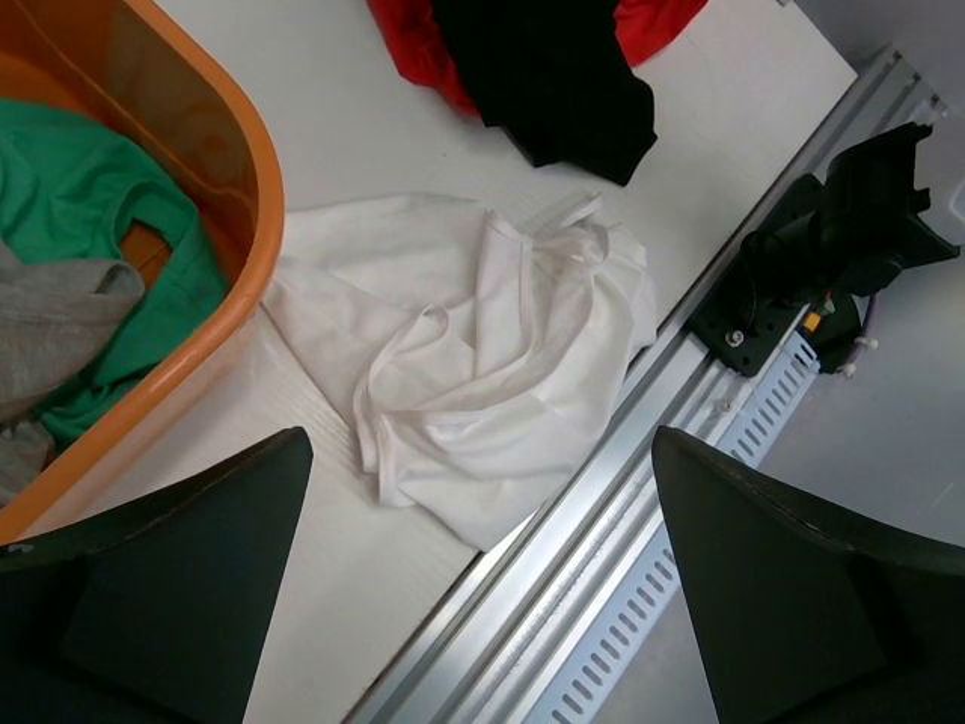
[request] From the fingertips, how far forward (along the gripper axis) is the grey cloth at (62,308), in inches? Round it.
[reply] 4 in
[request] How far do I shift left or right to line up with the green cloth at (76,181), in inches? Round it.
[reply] left: 9 in
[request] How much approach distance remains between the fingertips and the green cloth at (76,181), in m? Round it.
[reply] 0.19 m
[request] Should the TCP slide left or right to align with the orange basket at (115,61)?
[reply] left
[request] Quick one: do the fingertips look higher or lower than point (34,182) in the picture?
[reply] lower
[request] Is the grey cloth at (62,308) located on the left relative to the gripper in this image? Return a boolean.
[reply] true
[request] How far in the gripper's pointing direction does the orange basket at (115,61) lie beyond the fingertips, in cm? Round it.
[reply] 19 cm
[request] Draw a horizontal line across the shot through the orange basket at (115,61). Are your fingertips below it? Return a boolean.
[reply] true
